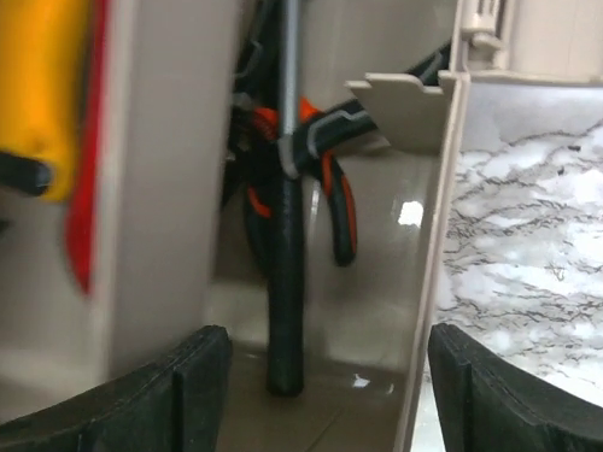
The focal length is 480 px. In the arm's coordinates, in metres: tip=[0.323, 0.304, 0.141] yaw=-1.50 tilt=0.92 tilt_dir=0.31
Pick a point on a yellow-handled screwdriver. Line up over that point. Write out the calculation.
Yellow-handled screwdriver: at (25, 82)
Going straight down, the gripper lands at: (404, 312)
Offset right in the image ≈ -0.069 m
Offset up in the image ≈ 0.072 m
Image right, in the arm's axes = (cos(yaw), sin(yaw)) = (cos(-1.50), sin(-1.50)) = (0.071, -0.997)
Image up, in the arm's axes = (-sin(yaw), cos(yaw)) = (0.997, 0.071)
Move = offset right × image right + offset up × image up = -0.069 × (0.071, -0.997) + 0.072 × (0.997, 0.071) = (0.067, 0.074) m
Goal = tip + move = (0.323, 0.304) + (0.067, 0.074) = (0.390, 0.378) m
Length of the move = √(0.067² + 0.074²) = 0.100 m
Lined up before moving (within 0.02 m)? 0.100 ≥ 0.02, so no
